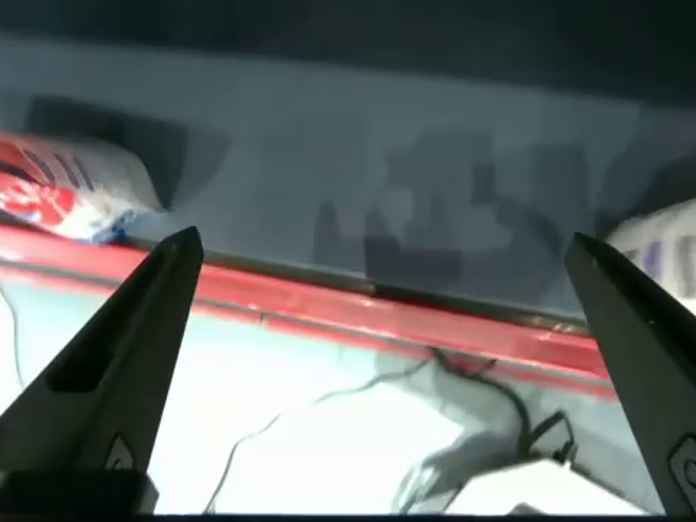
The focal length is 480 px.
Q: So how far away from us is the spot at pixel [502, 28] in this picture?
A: 28.6 cm
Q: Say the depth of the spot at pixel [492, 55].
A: 28.5 cm
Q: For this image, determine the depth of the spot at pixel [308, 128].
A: 29.6 cm
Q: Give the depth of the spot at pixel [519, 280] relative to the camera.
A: 26.3 cm
